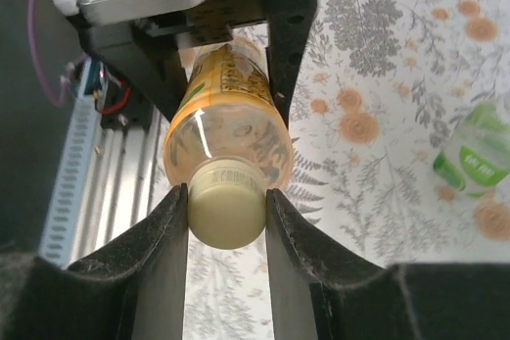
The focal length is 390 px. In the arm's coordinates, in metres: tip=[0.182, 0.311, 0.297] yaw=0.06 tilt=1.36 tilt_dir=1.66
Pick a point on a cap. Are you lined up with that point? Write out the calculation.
Cap: at (226, 213)
Spot straight below the gripper: (229, 195)
Offset right in the image ≈ 0.004 m
Offset up in the image ≈ -0.016 m
Image right, in the arm's axes = (cos(yaw), sin(yaw)) = (cos(0.06), sin(0.06)) = (0.998, 0.060)
Image up, in the arm's axes = (-sin(yaw), cos(yaw)) = (-0.060, 0.998)
Move = offset right × image right + offset up × image up = 0.004 × (0.998, 0.060) + (-0.016) × (-0.060, 0.998) = (0.005, -0.016) m
Target = tip + move = (0.182, 0.311) + (0.005, -0.016) = (0.187, 0.295) m
Distance to move = √(0.005² + (-0.016)²) = 0.017 m
Lined up (within 0.02 m)? 0.017 < 0.02, so yes
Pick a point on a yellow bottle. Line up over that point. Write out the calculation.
Yellow bottle: at (227, 122)
Spot straight below the gripper: (229, 195)
Offset right in the image ≈ -0.002 m
Offset up in the image ≈ 0.038 m
Image right, in the arm's axes = (cos(yaw), sin(yaw)) = (cos(0.06), sin(0.06)) = (0.998, 0.060)
Image up, in the arm's axes = (-sin(yaw), cos(yaw)) = (-0.060, 0.998)
Move = offset right × image right + offset up × image up = -0.002 × (0.998, 0.060) + 0.038 × (-0.060, 0.998) = (-0.004, 0.038) m
Target = tip + move = (0.182, 0.311) + (-0.004, 0.038) = (0.178, 0.349) m
Distance to move = √((-0.004)² + 0.038²) = 0.038 m
Lined up already (within 0.02 m)? 0.038 ≥ 0.02, so no
